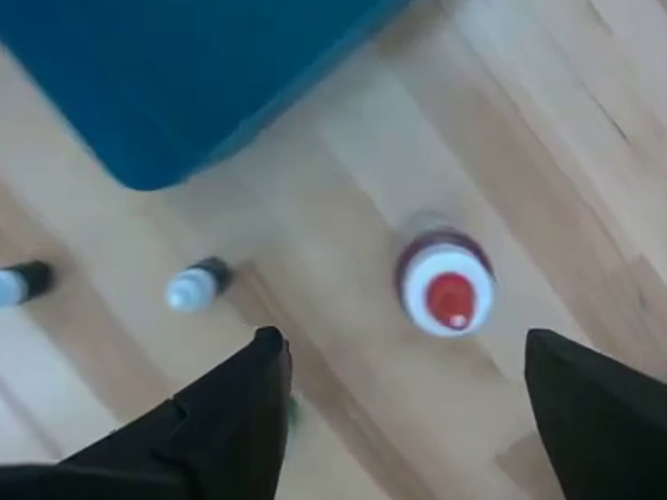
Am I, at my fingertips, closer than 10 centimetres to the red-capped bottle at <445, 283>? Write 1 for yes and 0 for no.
1
